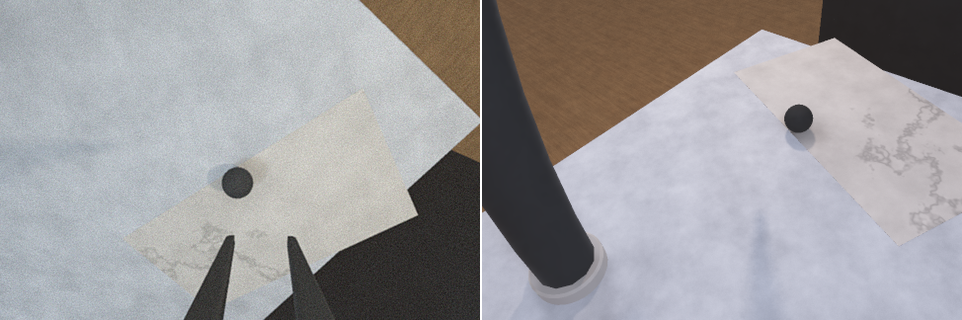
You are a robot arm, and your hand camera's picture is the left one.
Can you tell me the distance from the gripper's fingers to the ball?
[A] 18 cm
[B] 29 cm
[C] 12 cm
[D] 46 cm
A
